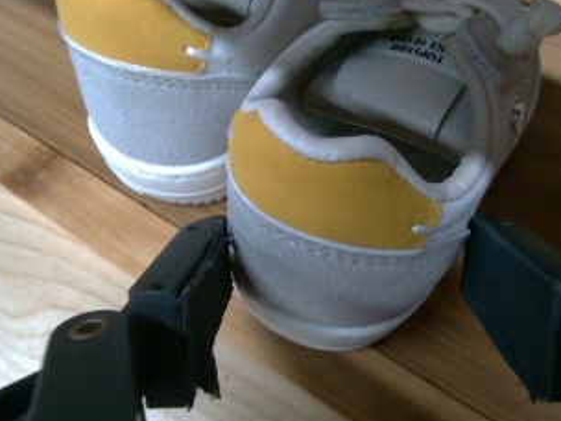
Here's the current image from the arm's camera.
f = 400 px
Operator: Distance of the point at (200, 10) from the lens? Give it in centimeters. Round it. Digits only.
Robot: 11
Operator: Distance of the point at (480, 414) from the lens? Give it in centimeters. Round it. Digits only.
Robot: 11
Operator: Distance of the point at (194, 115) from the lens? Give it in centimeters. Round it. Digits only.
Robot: 12
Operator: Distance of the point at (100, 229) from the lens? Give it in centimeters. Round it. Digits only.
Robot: 15
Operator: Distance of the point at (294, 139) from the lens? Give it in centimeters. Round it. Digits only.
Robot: 7
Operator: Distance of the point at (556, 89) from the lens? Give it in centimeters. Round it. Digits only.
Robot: 17
